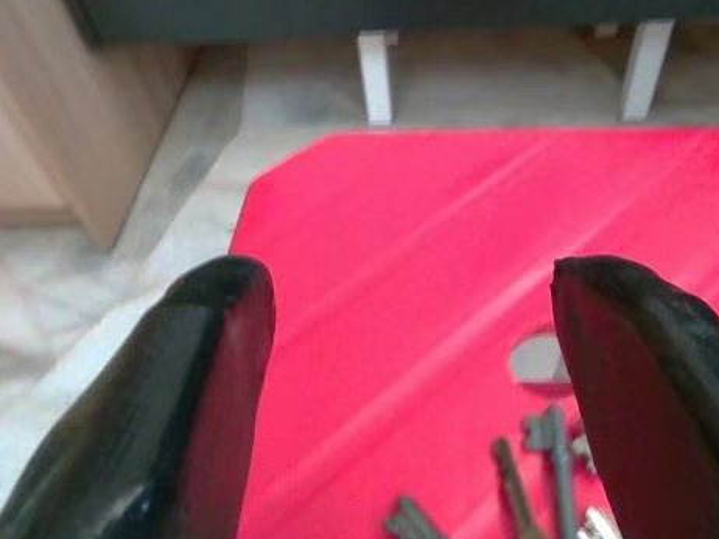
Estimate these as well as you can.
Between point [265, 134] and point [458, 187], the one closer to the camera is point [458, 187].
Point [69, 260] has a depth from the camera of 0.91 m.
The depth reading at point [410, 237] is 0.25 m.
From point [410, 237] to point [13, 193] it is 0.74 m.
